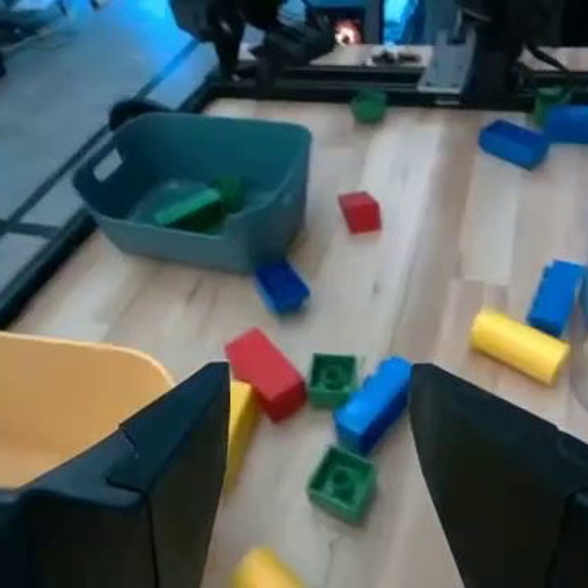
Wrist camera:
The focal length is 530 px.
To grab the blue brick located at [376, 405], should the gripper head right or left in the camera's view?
right
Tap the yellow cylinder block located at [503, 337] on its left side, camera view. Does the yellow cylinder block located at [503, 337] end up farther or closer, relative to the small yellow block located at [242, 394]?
farther
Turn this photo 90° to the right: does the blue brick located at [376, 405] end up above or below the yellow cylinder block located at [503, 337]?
above
